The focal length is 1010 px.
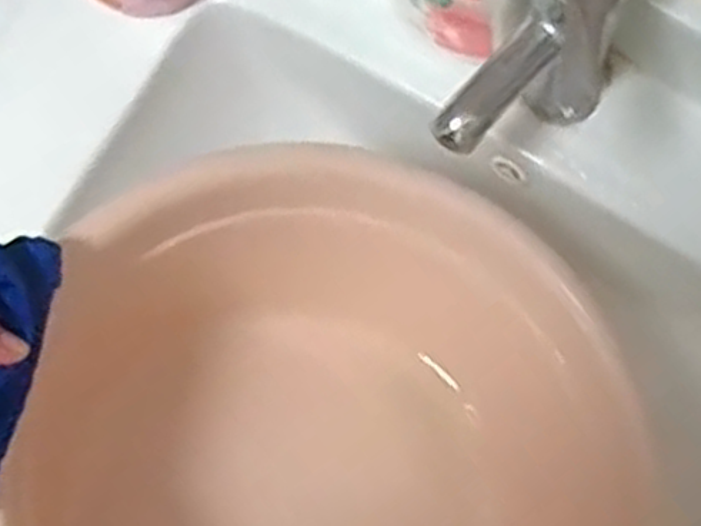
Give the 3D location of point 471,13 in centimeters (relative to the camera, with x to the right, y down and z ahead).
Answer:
(7.5, -15.3, 62.1)

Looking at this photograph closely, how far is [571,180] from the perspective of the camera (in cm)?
70.8

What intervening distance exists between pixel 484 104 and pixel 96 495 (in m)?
0.360

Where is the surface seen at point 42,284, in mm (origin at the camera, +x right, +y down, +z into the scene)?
(-144, 11, 488)

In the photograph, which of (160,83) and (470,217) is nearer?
(470,217)

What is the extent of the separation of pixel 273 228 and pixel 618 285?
0.256 m

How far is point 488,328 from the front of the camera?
638 mm

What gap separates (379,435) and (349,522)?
0.058m

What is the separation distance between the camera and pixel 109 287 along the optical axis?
2.334ft

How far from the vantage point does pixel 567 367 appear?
608 mm

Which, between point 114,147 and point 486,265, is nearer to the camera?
point 486,265

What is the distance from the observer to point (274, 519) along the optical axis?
25.52 inches

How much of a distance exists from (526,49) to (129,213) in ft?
0.767

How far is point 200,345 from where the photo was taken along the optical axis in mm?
698

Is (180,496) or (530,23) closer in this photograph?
(530,23)

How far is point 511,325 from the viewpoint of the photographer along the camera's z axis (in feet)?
2.069

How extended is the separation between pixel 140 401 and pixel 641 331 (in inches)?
14.15

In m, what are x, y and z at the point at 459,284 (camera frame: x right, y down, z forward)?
(0.071, 0.014, 0.649)

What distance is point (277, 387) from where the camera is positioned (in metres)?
0.680

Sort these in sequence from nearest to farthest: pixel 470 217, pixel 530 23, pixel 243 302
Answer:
pixel 530 23 → pixel 470 217 → pixel 243 302

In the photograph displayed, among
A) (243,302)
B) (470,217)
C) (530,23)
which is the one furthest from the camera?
(243,302)

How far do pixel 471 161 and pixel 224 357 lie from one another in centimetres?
21.8

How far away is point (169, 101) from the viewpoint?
2.401 ft
